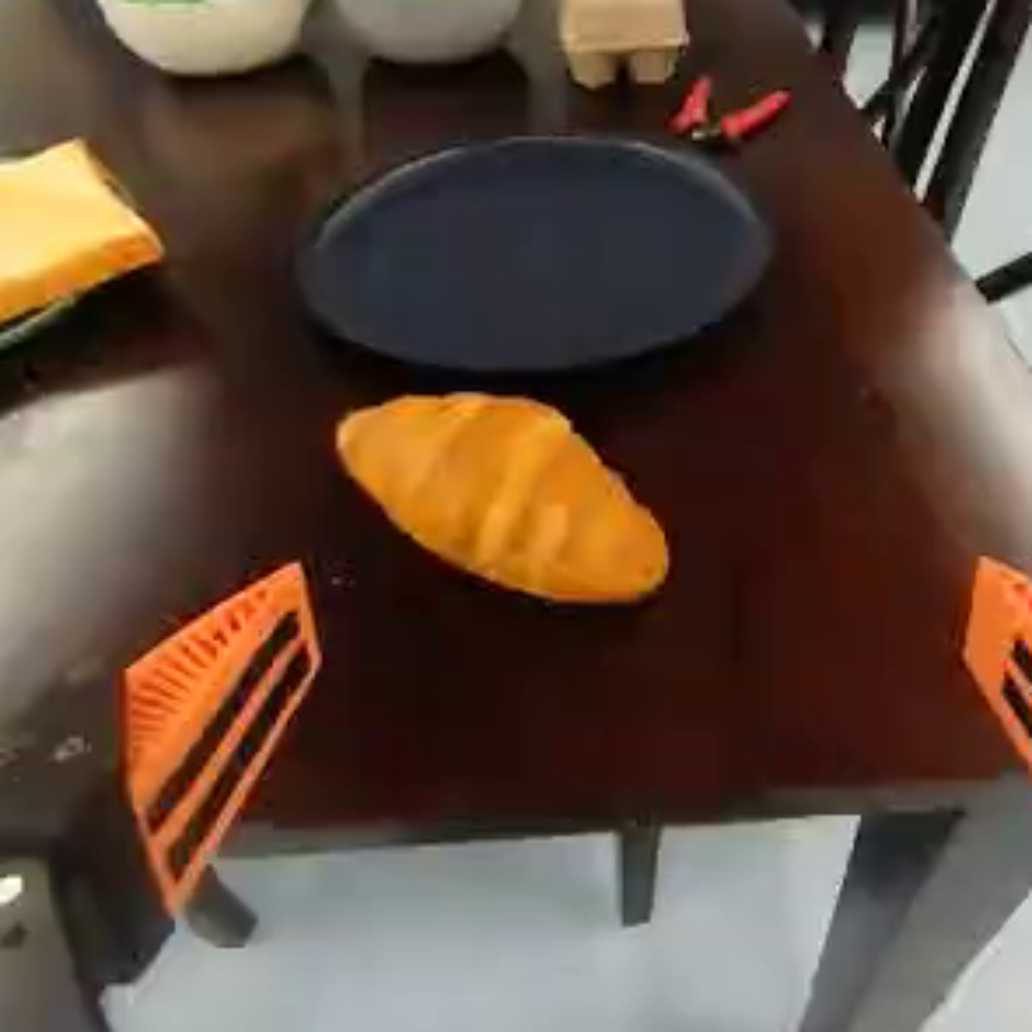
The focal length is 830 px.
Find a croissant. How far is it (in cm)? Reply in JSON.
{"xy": [502, 498], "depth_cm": 28.3}
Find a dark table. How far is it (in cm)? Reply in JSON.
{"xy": [841, 655], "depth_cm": 27.9}
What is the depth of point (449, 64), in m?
0.72
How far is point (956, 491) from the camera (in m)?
0.34
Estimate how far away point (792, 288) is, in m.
0.45
